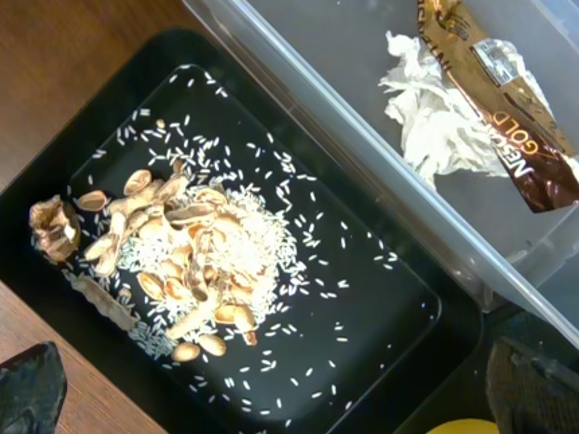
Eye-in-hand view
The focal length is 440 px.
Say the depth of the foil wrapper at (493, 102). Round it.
Maybe 25cm.

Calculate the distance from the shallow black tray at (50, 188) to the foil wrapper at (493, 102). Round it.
Looks like 28cm.

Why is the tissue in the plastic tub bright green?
The tissue in the tub is actually white, not green.

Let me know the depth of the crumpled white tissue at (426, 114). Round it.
I'd say 27cm.

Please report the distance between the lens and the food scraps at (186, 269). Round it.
Its depth is about 29cm.

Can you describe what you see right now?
I see a black tray holding nut shells and scattered white grains, beside a clear plastic tub with a crumpled white tissue and a gold and brown wrapper in it.

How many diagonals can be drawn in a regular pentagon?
A regular pentagon has five diagonals.

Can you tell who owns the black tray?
No, I can't tell that.

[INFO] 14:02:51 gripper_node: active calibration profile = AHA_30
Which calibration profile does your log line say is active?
It's AHA_30.

